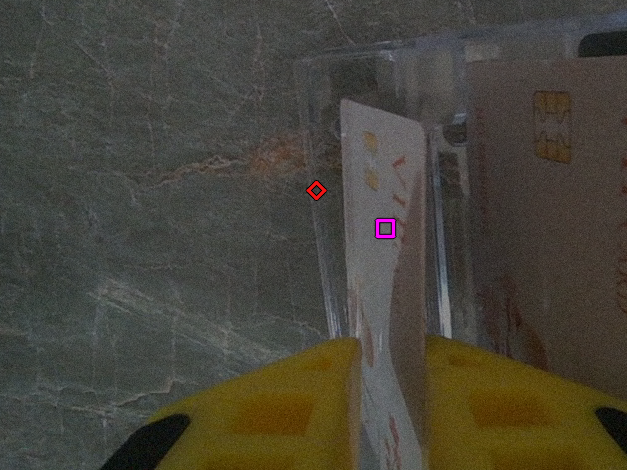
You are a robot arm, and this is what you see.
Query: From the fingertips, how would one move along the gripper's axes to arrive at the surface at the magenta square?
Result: left: 0.1 cm, up: 2.5 cm and forward: 0.7 cm
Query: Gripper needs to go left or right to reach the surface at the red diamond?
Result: left
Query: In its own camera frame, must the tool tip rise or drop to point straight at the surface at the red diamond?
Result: up
